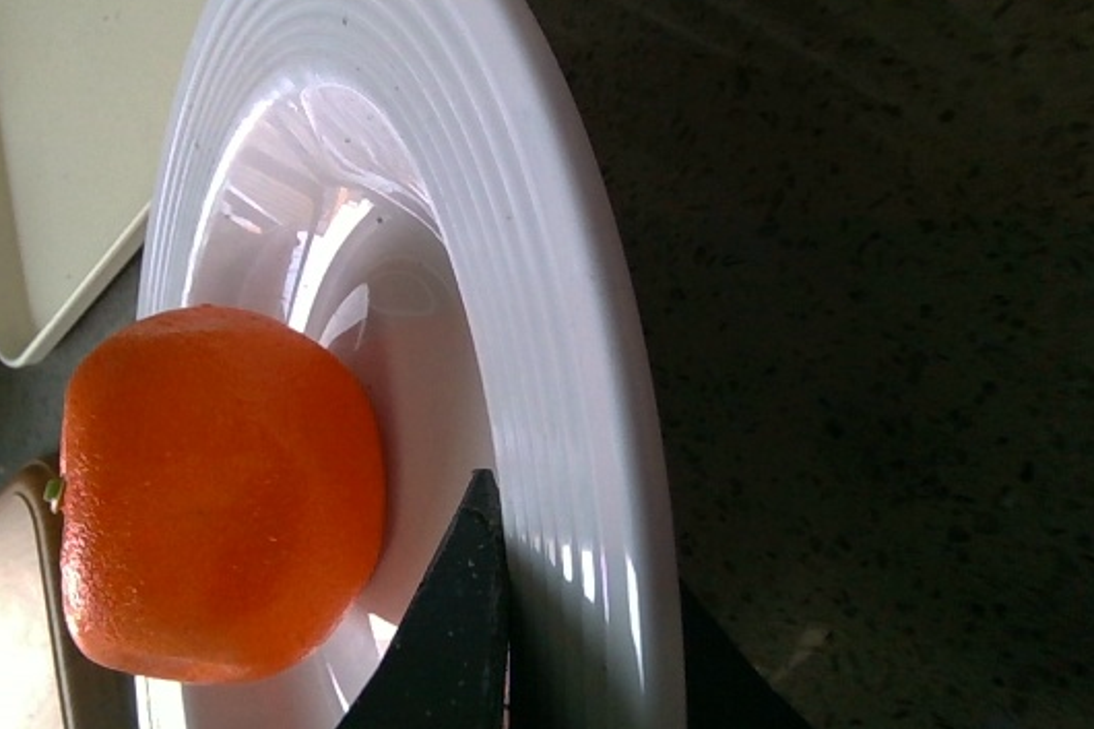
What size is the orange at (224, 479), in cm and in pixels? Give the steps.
Actual size ≈ 6.9 cm
Endpoints: (216, 685), (231, 307)
Apparent size = √((231 - 216)² + (685 - 307)²) = 378 px
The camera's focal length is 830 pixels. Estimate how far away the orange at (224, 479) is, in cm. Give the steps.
Depth = focal length × actual size / apparent size = 830 × 6.9 / 378 = 15.2 cm
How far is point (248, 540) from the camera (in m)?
0.141
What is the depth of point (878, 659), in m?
0.119
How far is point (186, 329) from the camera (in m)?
0.154
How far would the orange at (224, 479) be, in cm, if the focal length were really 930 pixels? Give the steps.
Depth = focal length × actual size / apparent size = 930 × 6.9 / 378 = 17.0 cm
